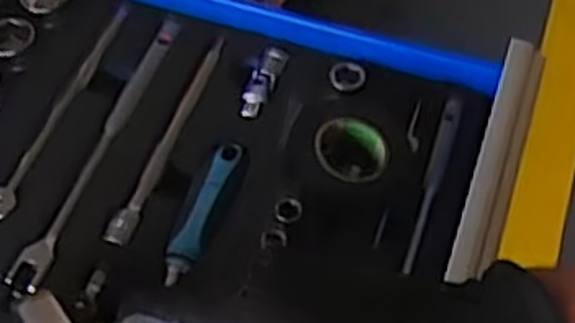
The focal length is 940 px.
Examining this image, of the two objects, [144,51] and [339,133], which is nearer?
[339,133]

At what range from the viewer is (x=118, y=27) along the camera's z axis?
54.2 centimetres

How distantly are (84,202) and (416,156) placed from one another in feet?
0.566

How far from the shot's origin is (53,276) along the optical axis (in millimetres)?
459

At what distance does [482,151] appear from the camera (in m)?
0.530

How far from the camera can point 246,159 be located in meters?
0.498

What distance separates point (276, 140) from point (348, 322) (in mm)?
173

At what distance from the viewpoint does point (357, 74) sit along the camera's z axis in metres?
0.517

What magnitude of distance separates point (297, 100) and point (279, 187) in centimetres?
5.4

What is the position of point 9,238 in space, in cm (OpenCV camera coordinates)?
(-13.6, 3.8, 46.7)

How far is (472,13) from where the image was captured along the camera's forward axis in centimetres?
177.6

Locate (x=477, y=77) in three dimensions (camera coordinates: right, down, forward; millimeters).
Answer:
(105, -46, 517)

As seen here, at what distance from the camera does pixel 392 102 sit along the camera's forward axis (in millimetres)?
506

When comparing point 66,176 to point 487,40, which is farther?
point 487,40

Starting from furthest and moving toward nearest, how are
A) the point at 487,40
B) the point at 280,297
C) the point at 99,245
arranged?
the point at 487,40
the point at 99,245
the point at 280,297

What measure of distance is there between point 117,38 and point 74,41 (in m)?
0.025

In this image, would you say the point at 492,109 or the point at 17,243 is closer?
the point at 17,243

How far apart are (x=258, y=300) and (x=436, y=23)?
152.6 cm

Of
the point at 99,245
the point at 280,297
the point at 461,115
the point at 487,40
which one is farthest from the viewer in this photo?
the point at 487,40

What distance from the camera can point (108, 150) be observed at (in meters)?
0.488

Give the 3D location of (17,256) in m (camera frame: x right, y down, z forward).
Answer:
(-0.131, 0.046, 0.463)

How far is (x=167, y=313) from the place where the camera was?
1.088ft

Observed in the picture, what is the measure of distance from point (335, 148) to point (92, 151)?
12.6cm
